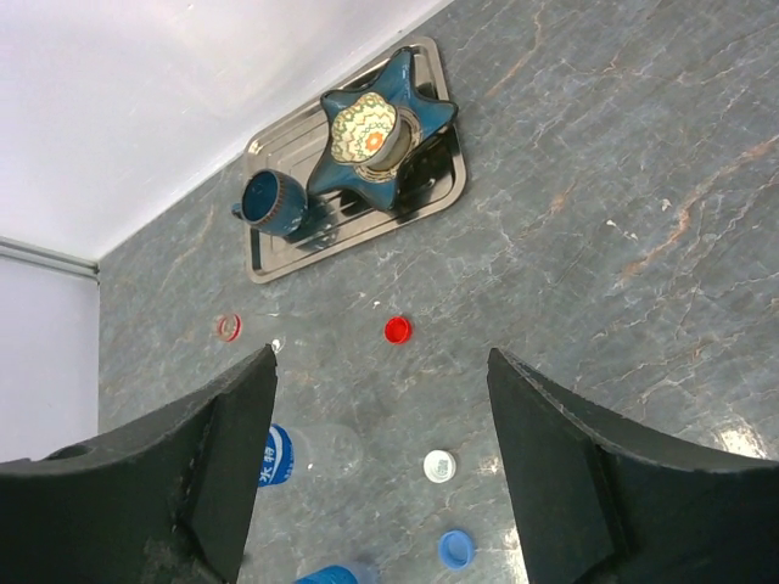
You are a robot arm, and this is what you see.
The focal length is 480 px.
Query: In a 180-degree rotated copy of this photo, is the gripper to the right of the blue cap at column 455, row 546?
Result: yes
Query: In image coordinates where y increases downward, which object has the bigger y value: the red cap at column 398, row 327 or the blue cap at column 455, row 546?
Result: the blue cap
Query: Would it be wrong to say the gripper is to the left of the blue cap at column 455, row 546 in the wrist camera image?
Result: no
